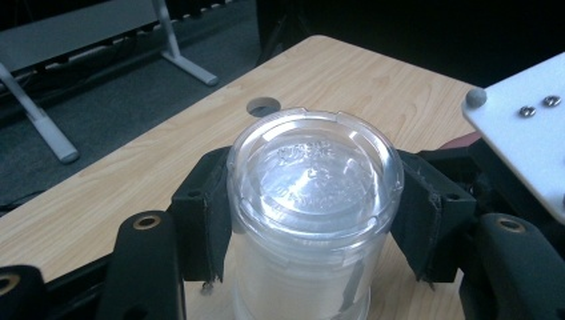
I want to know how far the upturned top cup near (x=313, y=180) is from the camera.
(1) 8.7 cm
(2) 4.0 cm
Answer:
1
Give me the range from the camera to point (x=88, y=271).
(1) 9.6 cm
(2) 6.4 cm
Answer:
2
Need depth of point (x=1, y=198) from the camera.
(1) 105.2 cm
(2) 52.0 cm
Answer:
1
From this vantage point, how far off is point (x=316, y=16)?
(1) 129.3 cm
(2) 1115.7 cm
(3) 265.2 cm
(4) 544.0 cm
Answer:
1
